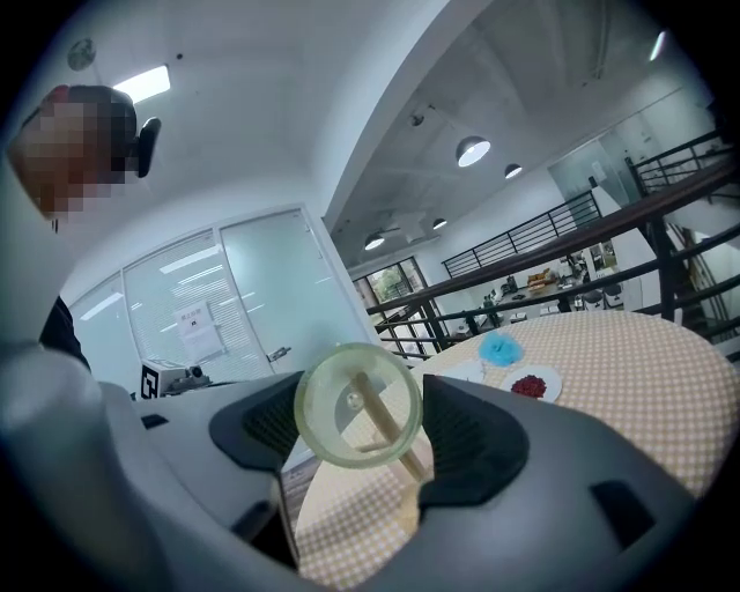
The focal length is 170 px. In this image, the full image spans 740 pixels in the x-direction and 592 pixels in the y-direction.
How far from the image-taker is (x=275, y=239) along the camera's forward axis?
163.0 cm

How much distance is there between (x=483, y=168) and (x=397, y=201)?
2.969m

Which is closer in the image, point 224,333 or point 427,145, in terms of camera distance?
point 224,333

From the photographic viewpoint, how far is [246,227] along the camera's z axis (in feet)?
4.953

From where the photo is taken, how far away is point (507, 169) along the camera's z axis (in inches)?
124.03

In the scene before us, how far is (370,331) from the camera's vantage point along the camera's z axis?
70.97 inches

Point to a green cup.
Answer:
(333,379)

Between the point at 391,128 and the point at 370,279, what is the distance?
4.550m

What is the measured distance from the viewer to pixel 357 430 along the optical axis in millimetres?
487

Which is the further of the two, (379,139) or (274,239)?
(274,239)

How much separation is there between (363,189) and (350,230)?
4.693 ft

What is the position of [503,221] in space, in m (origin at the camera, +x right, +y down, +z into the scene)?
(4.624, -2.350, 4.761)

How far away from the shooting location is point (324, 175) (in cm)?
160.6

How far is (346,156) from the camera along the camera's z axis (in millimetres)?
1208

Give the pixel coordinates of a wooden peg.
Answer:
(384, 426)

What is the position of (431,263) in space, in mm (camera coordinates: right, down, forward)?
(2875, -1232, 7327)

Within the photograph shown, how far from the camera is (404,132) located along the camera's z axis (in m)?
2.545

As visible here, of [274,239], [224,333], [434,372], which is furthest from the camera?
[274,239]

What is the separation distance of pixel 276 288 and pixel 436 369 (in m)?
1.483
